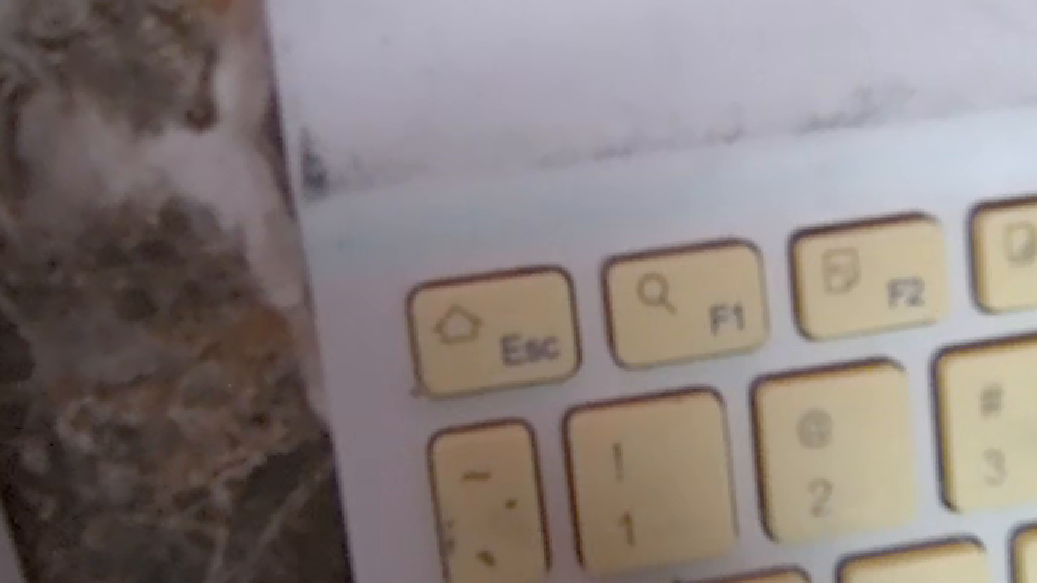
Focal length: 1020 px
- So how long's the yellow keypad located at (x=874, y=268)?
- Around 1.3 centimetres, longest side.
